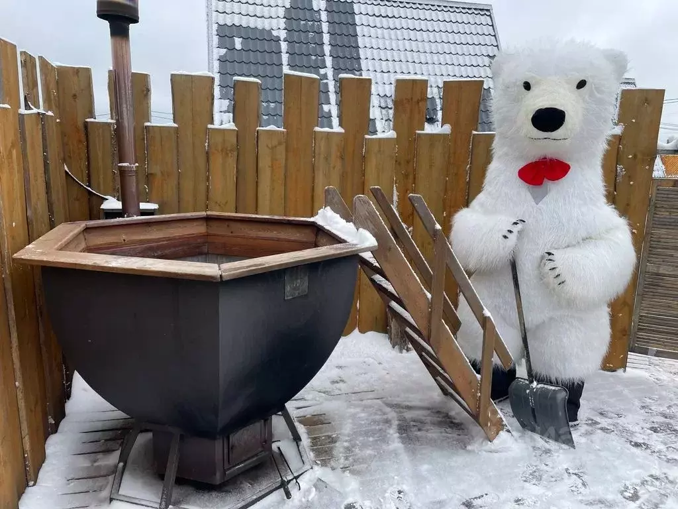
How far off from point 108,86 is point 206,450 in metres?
1.89

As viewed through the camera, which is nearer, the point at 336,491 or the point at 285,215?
the point at 336,491

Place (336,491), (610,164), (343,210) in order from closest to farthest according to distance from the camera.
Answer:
(336,491) < (343,210) < (610,164)

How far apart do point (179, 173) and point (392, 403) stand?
1679 millimetres

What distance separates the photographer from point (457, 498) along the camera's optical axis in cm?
175

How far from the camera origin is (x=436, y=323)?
6.23 ft

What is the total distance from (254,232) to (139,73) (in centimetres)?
110

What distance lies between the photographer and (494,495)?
5.82 ft

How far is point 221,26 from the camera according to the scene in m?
6.93

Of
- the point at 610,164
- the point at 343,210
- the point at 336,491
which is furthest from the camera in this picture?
the point at 610,164

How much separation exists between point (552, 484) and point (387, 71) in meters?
6.66

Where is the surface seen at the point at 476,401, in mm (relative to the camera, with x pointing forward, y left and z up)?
(2014, -580, -619)

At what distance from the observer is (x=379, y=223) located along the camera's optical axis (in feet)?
6.13

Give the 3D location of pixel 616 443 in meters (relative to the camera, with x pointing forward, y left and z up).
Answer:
(2.15, -1.25, -0.85)

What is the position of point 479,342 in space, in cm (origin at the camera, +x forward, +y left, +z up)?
(238, -70, -44)

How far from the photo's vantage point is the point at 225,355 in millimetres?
1324

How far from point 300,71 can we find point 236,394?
6506mm

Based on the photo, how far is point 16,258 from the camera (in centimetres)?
134

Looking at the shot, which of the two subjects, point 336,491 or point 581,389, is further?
point 581,389

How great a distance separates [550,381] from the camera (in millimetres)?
2285

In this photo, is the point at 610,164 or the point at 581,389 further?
the point at 610,164

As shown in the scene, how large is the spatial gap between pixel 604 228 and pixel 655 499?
3.67 feet

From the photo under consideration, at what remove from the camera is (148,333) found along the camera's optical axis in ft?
4.40
